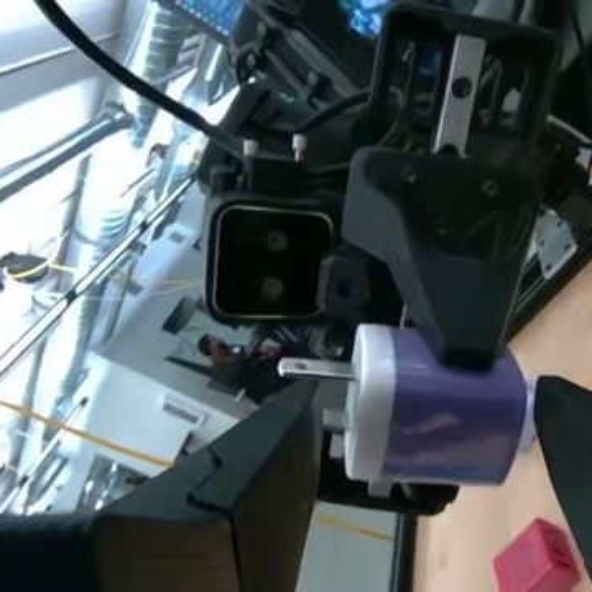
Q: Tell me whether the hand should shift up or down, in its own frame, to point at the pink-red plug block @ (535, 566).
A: down
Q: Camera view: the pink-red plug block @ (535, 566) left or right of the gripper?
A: right
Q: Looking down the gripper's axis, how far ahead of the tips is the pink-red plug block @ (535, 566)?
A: about 19.5 cm
